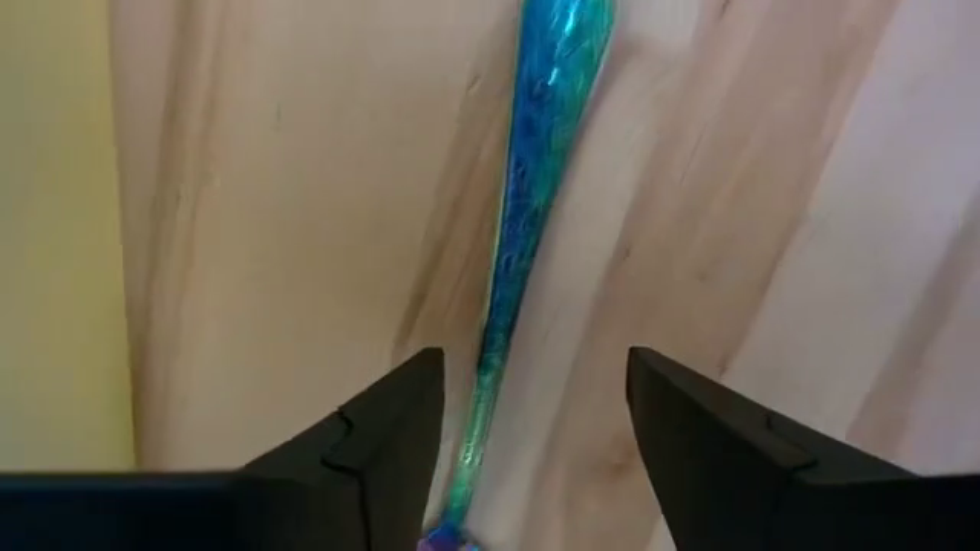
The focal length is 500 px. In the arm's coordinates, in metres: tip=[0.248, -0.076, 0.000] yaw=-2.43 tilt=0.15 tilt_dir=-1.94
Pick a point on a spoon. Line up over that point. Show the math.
Spoon: at (527, 230)
Spot straight below the gripper: (528, 343)
Gap right in the picture ≈ -0.001 m
Gap up in the picture ≈ 0.028 m
Picture right, in the arm's axes = (cos(yaw), sin(yaw)) = (cos(-2.43), sin(-2.43)) = (-0.757, -0.653)
Picture up, in the arm's axes = (-sin(yaw), cos(yaw)) = (0.653, -0.757)
Move = gap right · picture right + gap up · picture up = -0.001 · (-0.757, -0.653) + 0.028 · (0.653, -0.757) = (0.019, -0.021) m
Goal = tip + move = (0.248, -0.076) + (0.019, -0.021) = (0.267, -0.097) m
Length of the move = √(0.019² + (-0.021)²) = 0.028 m
Lined up already (within 0.02 m)? 0.028 ≥ 0.02, so no
